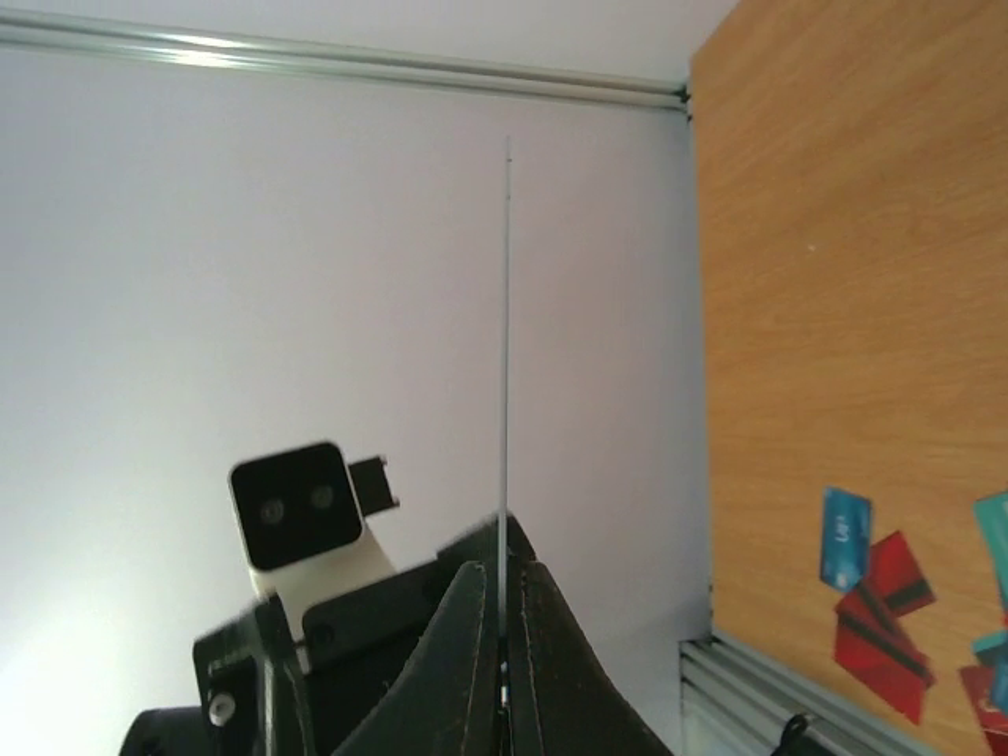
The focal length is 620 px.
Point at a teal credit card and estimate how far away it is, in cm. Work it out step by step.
Position in the image: (844, 550)
Opposite edges: (842, 591), (848, 492)
Apparent span = √((848 − 842)² + (591 − 492)²) = 99 px
Real span ≈ 8.4 cm
Depth = focal length × real span / apparent span = 620 × 8.4 / 99 = 52.6 cm
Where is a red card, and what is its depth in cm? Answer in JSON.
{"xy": [898, 581], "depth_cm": 46.2}
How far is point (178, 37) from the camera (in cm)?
70.1
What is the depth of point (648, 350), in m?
0.81
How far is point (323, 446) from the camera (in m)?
0.24
